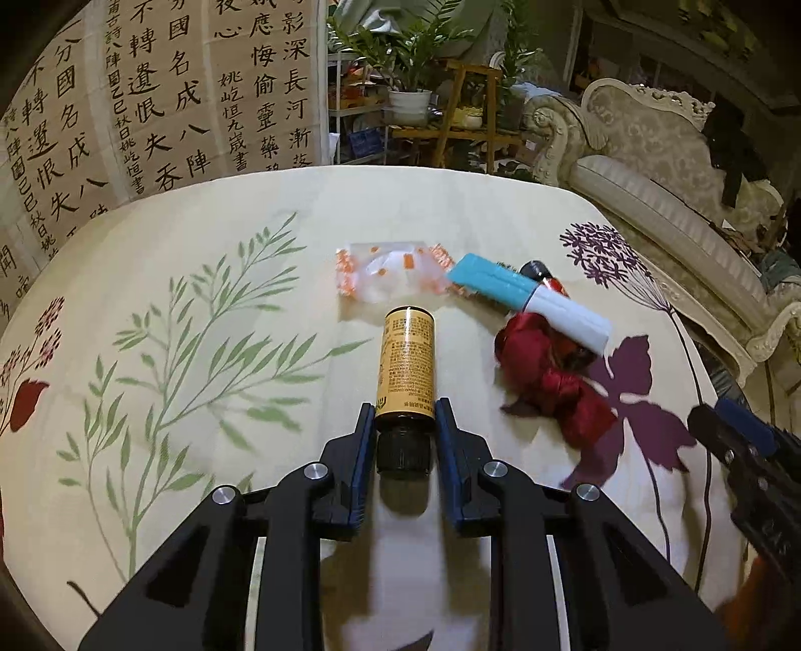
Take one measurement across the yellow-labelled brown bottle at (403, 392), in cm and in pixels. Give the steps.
True span: about 2.2 cm
Edge pixels: (377, 392), (433, 392)
Span in pixels = 433 - 377 = 56 px
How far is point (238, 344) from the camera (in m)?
0.147
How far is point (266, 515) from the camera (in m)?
0.065
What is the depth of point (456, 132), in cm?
91.9
